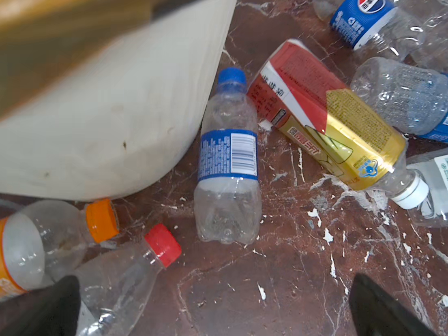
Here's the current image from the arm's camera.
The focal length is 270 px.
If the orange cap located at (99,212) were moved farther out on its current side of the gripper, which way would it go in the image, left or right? Left
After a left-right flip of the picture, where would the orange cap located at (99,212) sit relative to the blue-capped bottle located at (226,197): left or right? Right
